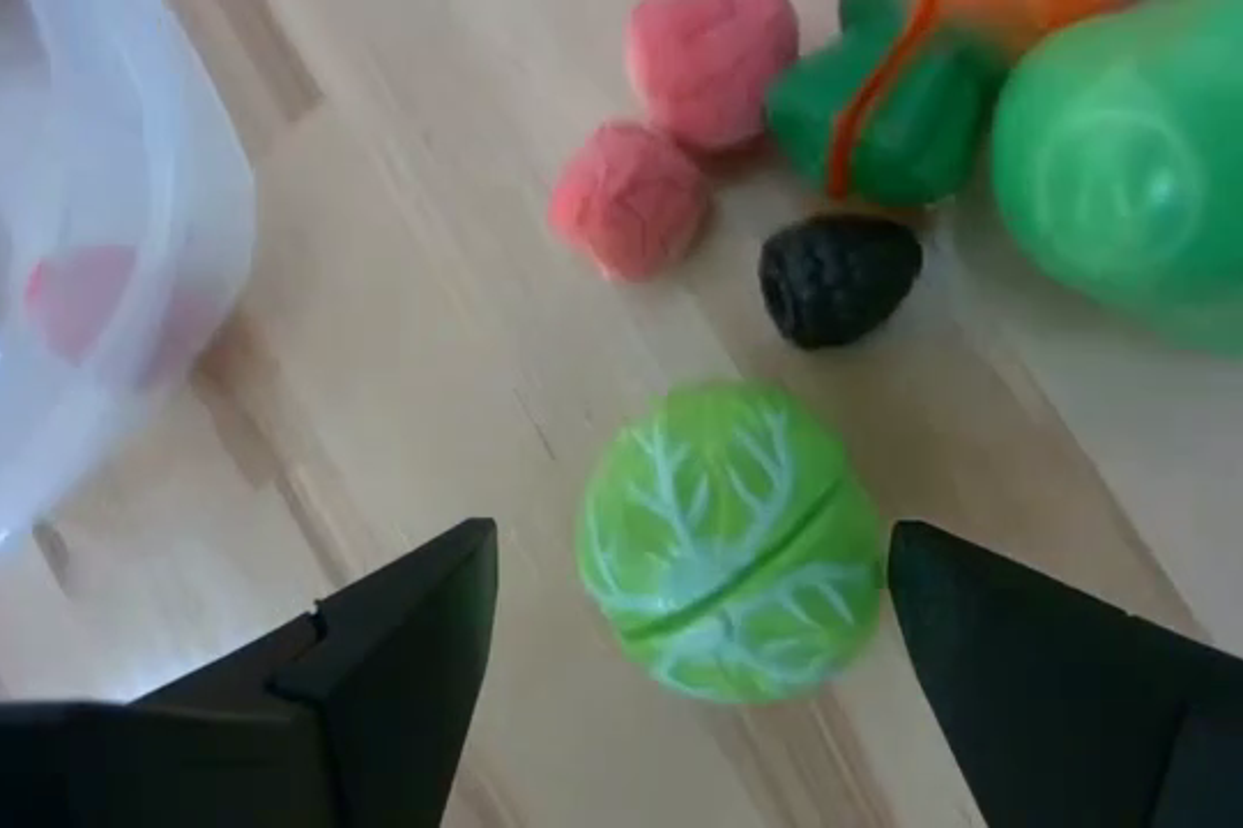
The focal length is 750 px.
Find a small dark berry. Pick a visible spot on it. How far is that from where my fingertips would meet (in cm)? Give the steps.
Where the fingertips would meet: at (697, 552), depth ≈ 11.0 cm
Small dark berry: at (843, 261), depth ≈ 12.0 cm
Ahead = object depth − fingertip depth = 12.0 − 11.0 = 1.0 cm
Right of the fingertips ≈ 2.5 cm
Down from the fingertips ≈ -4.5 cm
Straight-line distance = √(ahead² + right² + down²) = √(1.0² + 2.5² + (-4.5)²) = 5.2 cm
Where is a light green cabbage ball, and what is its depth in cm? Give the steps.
Pixel: (730, 530)
Edge pixels: (649, 413), (818, 682)
Apparent size = √((818 − 649)² + (682 − 413)²) = 318 px
True size ≈ 4.7 cm
Depth = focal length × true size ÷ apparent size = 750 × 4.7 ÷ 318 = 11.1 cm
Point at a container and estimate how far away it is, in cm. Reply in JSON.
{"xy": [5, 203], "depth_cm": 19.3}
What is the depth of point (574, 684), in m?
0.16
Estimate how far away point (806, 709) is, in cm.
14.5
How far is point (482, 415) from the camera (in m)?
0.16
